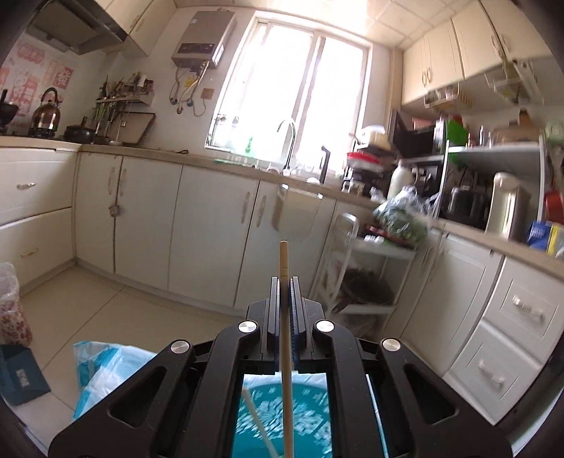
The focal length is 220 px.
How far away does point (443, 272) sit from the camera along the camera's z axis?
65.8cm

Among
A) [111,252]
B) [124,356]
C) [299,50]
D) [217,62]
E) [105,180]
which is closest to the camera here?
[124,356]

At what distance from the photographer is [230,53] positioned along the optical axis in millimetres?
1235

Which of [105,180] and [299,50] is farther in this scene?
[299,50]

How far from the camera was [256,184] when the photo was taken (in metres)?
0.95

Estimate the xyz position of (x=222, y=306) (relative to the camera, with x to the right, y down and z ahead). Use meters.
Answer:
(-0.308, 0.410, 1.072)

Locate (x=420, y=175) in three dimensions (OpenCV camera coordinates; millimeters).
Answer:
(756, -292, 977)

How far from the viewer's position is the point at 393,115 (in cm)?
109.9

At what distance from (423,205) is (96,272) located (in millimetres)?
1797

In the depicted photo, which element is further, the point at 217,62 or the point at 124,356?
the point at 217,62

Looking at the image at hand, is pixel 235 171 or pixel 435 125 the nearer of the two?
pixel 235 171

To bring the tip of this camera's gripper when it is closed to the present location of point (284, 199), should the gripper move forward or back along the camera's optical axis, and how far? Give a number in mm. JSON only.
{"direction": "forward", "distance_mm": 711}

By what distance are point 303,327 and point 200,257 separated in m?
1.01

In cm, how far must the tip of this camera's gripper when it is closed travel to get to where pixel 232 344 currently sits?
6.8

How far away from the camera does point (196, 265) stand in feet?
3.30

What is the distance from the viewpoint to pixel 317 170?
149.7 centimetres

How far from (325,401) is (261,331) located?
14.1 centimetres

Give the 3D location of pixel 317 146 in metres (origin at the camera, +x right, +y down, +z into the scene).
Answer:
(0.275, -0.618, 1.533)

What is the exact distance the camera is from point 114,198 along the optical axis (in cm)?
88.2

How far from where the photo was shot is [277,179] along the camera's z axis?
37.20 inches

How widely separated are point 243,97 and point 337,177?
0.93 metres

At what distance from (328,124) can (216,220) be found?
3.767ft

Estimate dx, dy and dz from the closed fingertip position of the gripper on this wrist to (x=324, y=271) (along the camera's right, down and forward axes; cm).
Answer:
(21.4, 17.2, 89.6)

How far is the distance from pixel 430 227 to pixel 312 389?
0.88 metres

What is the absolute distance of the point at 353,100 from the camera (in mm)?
1477

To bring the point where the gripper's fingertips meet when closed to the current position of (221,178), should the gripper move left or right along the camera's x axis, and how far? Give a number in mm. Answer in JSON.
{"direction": "left", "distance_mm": 261}

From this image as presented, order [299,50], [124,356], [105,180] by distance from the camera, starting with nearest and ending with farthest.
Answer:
1. [124,356]
2. [105,180]
3. [299,50]
